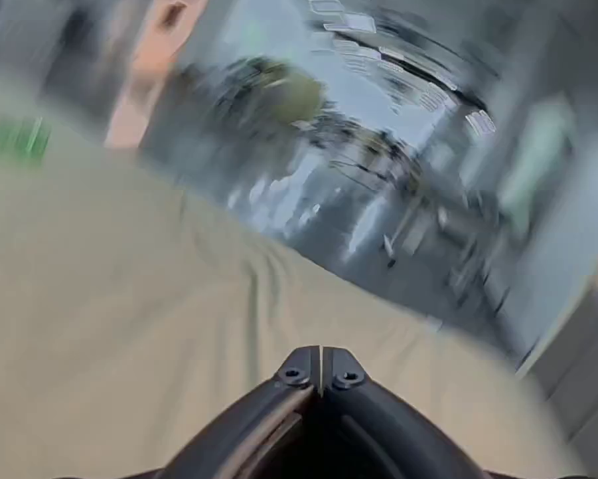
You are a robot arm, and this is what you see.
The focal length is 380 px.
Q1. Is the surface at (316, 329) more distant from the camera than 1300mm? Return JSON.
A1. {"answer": false}

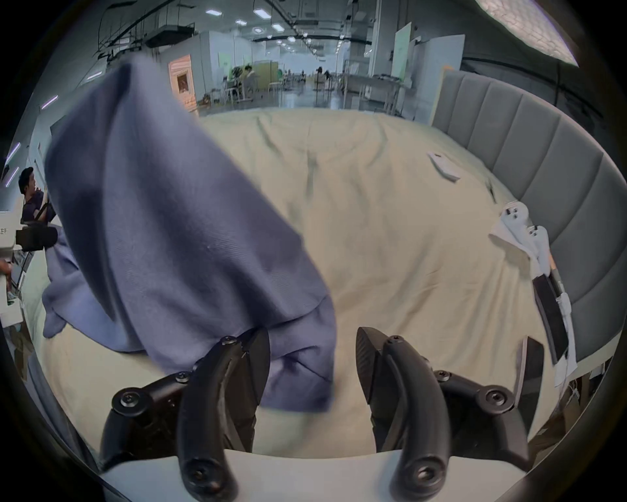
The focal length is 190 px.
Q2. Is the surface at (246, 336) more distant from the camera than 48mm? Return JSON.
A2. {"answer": true}

